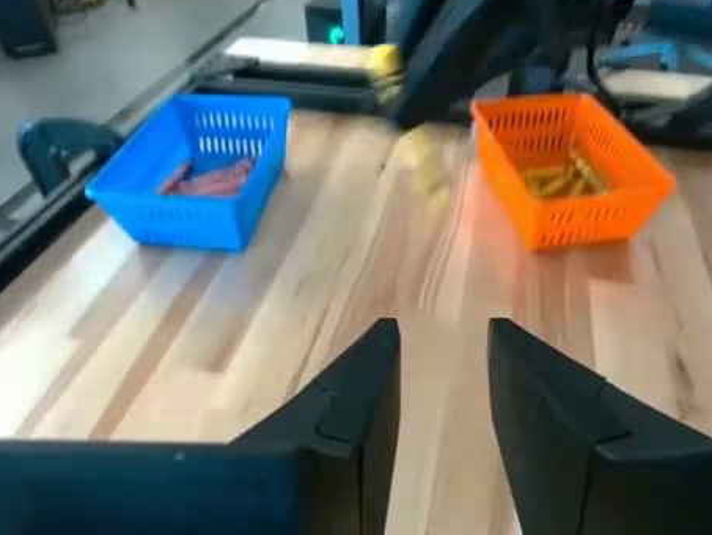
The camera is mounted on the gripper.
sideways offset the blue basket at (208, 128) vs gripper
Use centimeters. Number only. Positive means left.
19.0
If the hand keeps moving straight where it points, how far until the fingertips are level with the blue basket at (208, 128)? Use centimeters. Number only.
38.2
